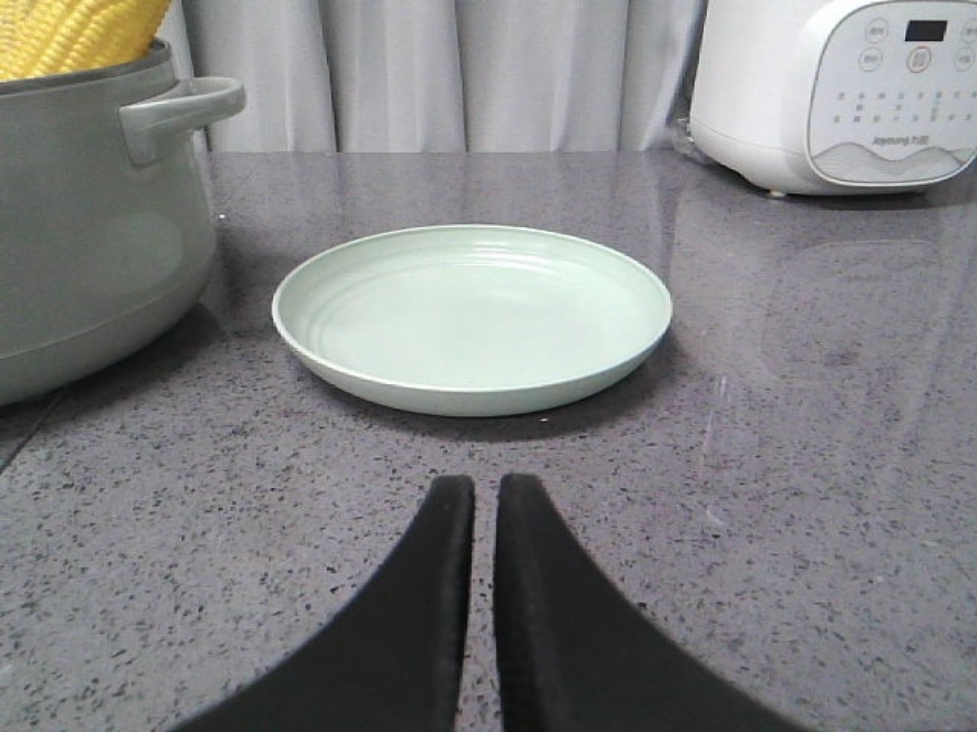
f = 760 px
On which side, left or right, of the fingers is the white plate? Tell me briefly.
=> Left, no doubt.
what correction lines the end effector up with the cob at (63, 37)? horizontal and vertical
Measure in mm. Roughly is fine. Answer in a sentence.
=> Shift it 181 millimetres left and 77 millimetres up.
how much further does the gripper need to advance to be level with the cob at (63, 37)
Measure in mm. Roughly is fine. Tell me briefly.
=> 259 millimetres along the approach axis.
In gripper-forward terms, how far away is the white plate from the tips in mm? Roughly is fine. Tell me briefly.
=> 281 millimetres or so.
